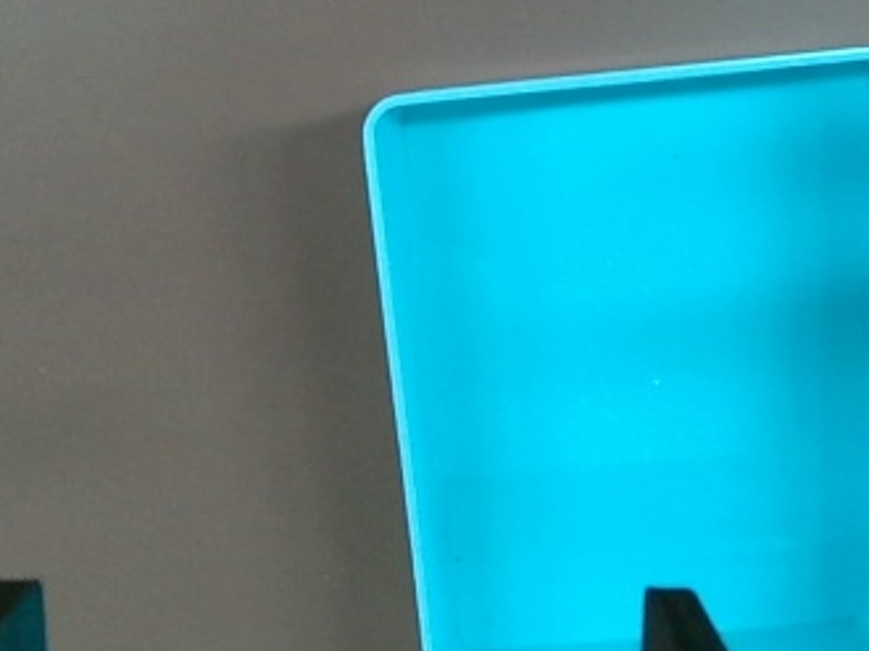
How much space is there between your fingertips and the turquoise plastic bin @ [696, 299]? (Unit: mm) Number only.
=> 363
